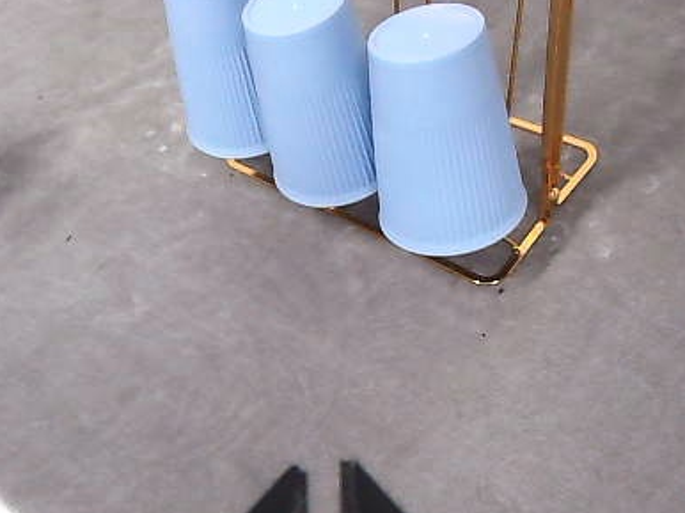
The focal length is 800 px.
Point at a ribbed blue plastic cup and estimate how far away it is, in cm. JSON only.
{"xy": [453, 194], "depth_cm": 39.9}
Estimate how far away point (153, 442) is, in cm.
44.4
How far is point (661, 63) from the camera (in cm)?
54.8
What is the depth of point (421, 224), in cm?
41.4
